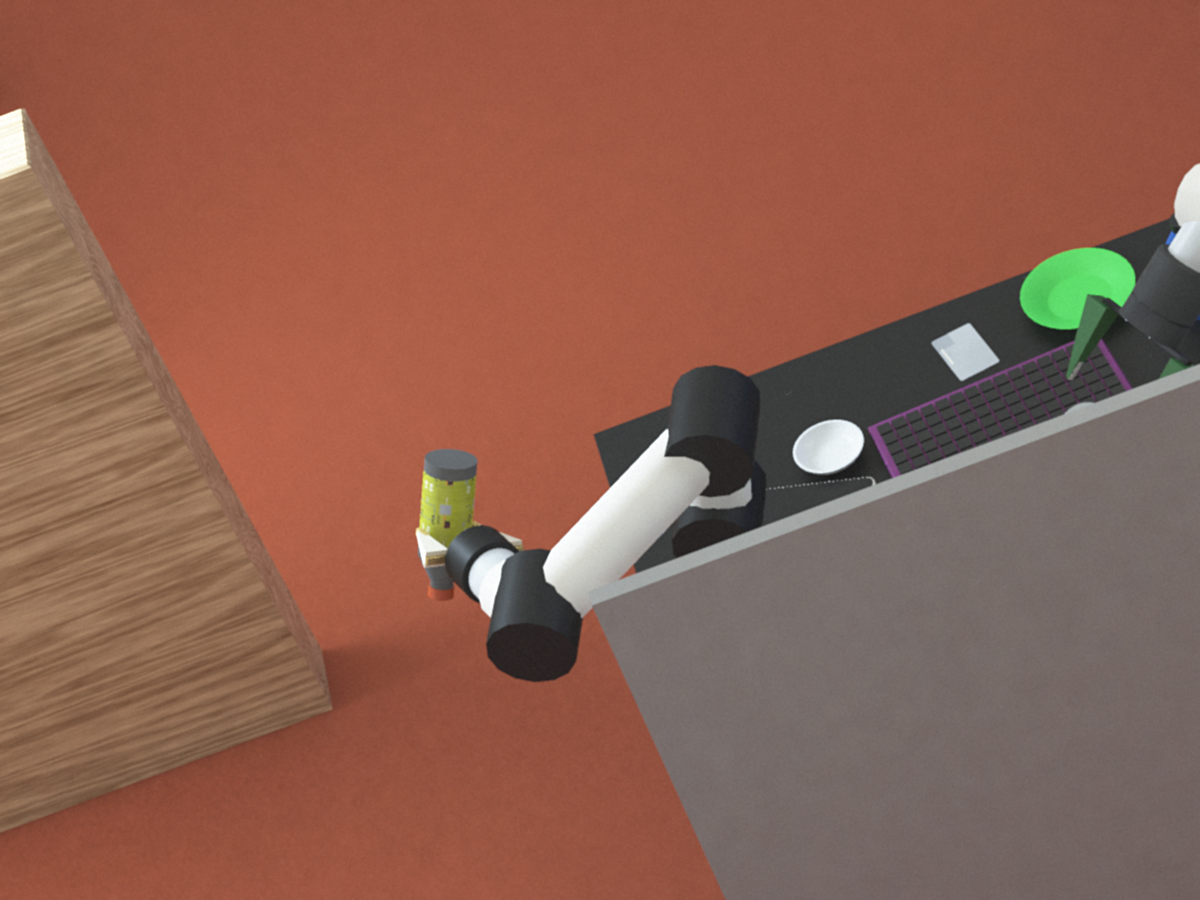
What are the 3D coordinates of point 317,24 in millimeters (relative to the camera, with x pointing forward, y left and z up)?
(6014, 531, 800)

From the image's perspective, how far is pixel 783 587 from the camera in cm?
314.6

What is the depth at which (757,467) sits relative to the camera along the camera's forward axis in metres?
3.615

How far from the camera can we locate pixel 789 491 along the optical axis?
3839 millimetres

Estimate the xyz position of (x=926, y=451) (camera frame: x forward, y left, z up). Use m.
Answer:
(3.804, -0.388, -0.002)

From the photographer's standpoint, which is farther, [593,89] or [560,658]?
[593,89]

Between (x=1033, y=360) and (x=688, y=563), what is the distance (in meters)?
0.896

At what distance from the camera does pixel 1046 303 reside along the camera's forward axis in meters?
3.937

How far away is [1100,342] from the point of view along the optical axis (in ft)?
12.625

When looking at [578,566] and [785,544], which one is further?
[578,566]

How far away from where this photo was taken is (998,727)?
3.343 m

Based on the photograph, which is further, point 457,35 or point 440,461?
point 457,35

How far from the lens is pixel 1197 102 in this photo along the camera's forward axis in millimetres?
5110

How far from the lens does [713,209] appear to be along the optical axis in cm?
528.6

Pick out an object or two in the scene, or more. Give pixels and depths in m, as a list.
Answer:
- bowl [828, 447]: 3.877 m
- bottle [446, 507]: 3.638 m

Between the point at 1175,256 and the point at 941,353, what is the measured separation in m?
0.601

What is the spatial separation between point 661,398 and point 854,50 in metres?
0.834

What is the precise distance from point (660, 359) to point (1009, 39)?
0.857 metres
